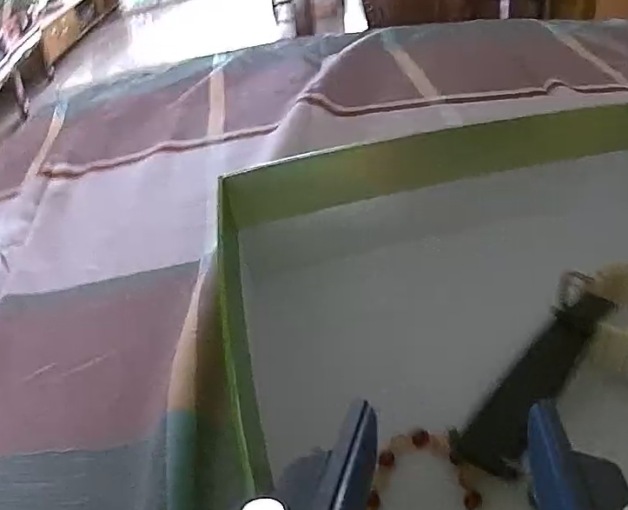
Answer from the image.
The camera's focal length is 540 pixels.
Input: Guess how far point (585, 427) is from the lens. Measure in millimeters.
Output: About 199 mm.
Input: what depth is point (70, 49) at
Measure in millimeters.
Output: About 3707 mm.
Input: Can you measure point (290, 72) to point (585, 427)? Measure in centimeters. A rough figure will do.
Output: About 45 cm.
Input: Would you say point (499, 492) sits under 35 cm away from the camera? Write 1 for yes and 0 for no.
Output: 1
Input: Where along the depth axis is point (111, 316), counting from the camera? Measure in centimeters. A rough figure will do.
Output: About 31 cm.
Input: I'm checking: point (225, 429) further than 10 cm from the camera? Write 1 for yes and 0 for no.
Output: 1
